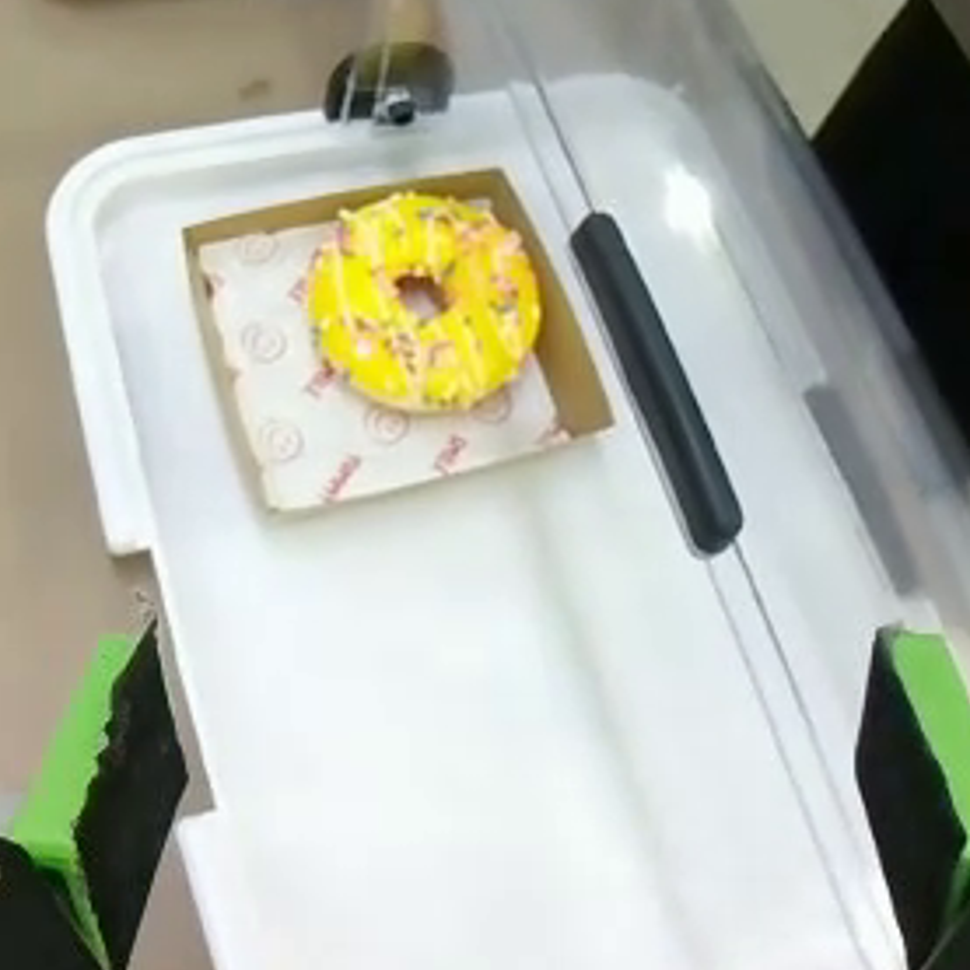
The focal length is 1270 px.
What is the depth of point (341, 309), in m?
0.49
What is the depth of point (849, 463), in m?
0.52
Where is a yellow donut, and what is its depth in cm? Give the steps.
Location: (425, 362)
Edge pixels: (306, 301), (537, 301)
Apparent span = 537 - 306 = 231 px
True span: about 9.2 cm
Distance = focal length * true span / apparent span = 1270 * 9.2 / 231 = 50.6 cm
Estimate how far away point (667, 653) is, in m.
0.48
